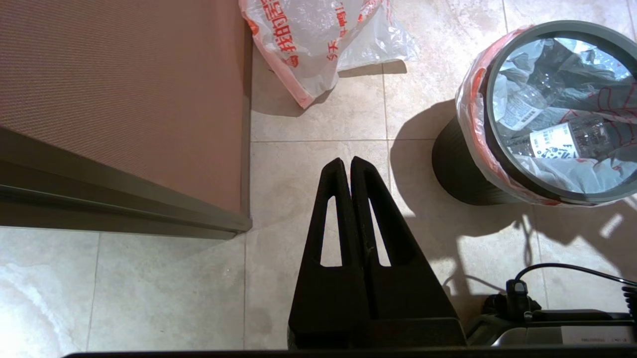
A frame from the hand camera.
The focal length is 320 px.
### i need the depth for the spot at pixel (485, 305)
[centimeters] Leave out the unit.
63.1

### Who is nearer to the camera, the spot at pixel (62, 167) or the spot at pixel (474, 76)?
spot at pixel (62, 167)

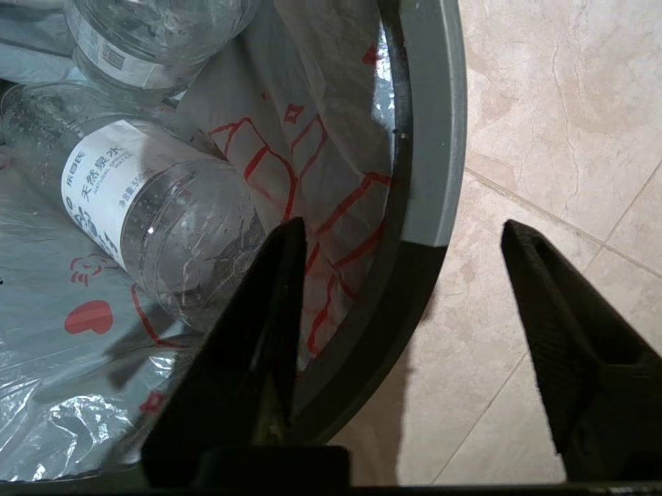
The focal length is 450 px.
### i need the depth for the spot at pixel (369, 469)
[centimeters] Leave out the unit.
53.3

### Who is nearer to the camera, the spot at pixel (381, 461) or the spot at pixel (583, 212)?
spot at pixel (583, 212)

